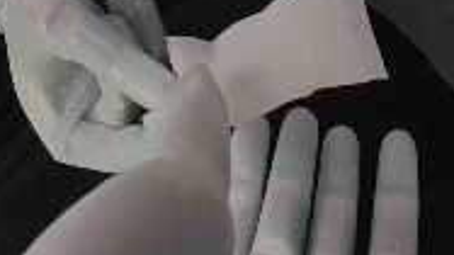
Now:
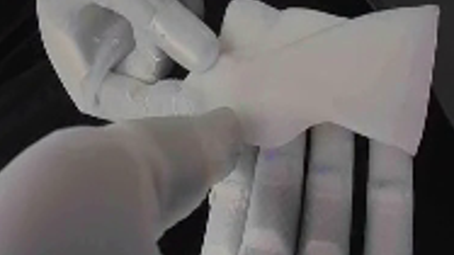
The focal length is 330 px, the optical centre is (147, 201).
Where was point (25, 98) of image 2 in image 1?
[27, 154]
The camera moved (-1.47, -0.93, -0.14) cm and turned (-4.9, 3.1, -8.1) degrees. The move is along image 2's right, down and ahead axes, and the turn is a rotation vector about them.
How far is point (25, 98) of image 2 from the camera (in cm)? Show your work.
Same point in image 1: (27, 154)
Lens distortion: too large to triangulate
Depth by eye: about 112.4 cm
